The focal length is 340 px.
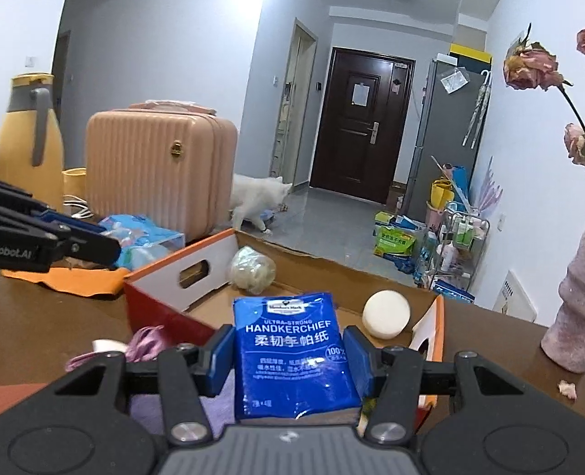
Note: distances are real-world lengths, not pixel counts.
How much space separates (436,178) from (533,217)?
1.648 meters

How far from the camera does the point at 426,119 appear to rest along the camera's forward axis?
2.642m

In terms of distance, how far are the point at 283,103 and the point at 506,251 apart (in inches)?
113.09

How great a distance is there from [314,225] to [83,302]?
2.946 metres

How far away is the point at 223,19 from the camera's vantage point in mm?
2485

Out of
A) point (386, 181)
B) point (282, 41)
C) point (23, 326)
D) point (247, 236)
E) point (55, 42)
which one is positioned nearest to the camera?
point (23, 326)

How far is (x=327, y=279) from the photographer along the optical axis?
482 millimetres

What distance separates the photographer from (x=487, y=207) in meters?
1.905

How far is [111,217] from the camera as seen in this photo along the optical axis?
1.664 ft

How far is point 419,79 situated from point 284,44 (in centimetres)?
205.9

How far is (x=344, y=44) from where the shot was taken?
4.162 meters

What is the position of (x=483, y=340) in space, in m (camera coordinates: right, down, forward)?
(0.299, 0.158, 0.450)

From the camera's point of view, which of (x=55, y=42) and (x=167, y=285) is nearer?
(x=167, y=285)

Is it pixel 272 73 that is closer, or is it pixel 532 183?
pixel 532 183

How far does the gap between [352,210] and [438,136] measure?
1606mm

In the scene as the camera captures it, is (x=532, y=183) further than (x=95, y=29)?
No

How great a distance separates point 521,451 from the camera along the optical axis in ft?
0.132

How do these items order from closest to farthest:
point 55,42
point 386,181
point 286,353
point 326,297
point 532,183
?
1. point 286,353
2. point 326,297
3. point 532,183
4. point 55,42
5. point 386,181

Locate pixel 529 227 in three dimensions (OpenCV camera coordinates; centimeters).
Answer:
(100.5, -5.5, 118.4)

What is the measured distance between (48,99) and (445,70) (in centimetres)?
292.5

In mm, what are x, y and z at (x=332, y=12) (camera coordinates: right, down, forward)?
(545, -3050, 3834)

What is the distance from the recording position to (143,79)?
2.910 m

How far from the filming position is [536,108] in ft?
4.142
